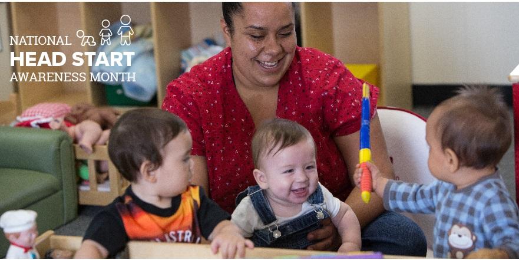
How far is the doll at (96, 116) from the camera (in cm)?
320.9
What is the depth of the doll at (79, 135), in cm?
309.0
